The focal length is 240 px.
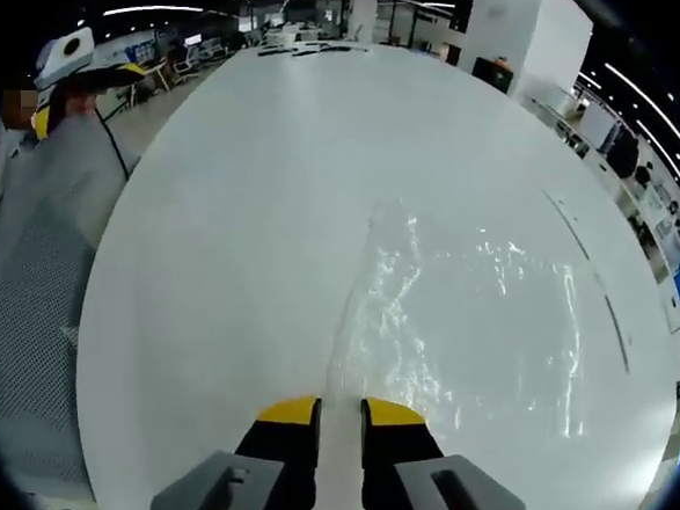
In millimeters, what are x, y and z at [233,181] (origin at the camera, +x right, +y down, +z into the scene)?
(-100, -72, 209)

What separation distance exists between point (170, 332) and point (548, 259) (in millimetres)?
336

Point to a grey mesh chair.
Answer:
(36, 297)

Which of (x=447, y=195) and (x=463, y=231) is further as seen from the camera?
(x=447, y=195)

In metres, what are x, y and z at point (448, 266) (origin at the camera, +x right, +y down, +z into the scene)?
(0.080, 0.007, 0.169)

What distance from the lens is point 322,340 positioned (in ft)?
0.44

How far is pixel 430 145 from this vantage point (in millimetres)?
271

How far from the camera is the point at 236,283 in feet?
0.49

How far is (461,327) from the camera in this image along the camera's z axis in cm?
14.2

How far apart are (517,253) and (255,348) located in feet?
0.75

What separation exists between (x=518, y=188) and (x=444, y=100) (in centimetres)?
30.0

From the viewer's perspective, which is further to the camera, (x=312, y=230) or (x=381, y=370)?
(x=312, y=230)

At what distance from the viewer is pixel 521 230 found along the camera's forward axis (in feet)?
0.67

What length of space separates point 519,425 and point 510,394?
0.03m

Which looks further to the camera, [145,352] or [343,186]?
[343,186]

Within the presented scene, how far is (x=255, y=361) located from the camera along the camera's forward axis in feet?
0.40

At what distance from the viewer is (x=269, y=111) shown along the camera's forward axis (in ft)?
1.00

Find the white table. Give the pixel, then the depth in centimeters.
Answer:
(256, 192), 20.0 centimeters

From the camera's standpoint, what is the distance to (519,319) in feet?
0.48
